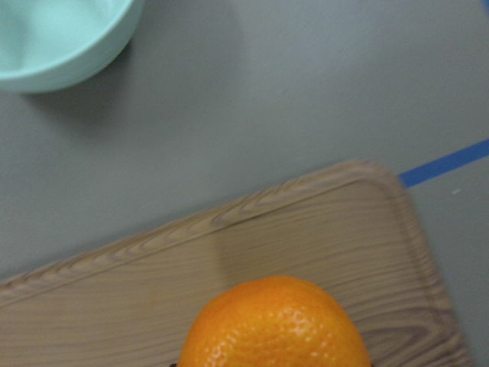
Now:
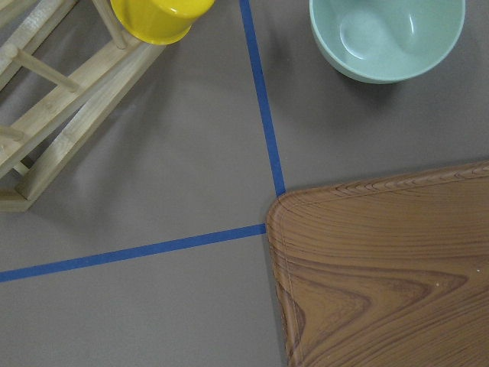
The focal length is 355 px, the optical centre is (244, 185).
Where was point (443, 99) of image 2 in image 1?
[188, 106]
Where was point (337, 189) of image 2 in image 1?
[11, 282]
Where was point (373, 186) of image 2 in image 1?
[73, 267]
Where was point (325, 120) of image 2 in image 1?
[1, 167]
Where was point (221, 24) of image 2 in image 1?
out of view
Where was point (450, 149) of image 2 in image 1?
[208, 180]
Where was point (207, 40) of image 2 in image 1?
out of view
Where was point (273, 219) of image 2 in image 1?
out of view
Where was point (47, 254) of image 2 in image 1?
out of view
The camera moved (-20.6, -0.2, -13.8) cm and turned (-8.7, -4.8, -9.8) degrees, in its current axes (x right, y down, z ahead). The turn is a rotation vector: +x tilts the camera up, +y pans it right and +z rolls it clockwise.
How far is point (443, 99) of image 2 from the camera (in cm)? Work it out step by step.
In image 1: (188, 106)
Lens distortion: small
With the camera's turn undone = (188, 106) rotated by (8.7, 4.8, 9.8) degrees = (236, 42)
Disparity in x = 236 - 443 = -207 px
Pixels from centre = 236 - 244 = -8 px
Depth = (focal length · move right - pixels from centre · move ahead) / disparity = (355 · (-20.6) - (-8) · (-13.8)) / (-207) = (-7313 - 110.4) / (-207) = -7423.4 / (-207) = 35.9 cm
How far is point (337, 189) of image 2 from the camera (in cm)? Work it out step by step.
In image 1: (11, 282)
Lens distortion: small
With the camera's turn undone = (11, 282) rotated by (8.7, 4.8, 9.8) degrees = (48, 188)
Disparity in x = 48 - 337 = -289 px
Pixels from centre = 48 - 244 = -196 px
Depth = (focal length · move right - pixels from centre · move ahead) / disparity = (355 · (-20.6) - (-196) · (-13.8)) / (-289) = (-7313 - 2704.8) / (-289) = -10017.8 / (-289) = 34.7 cm
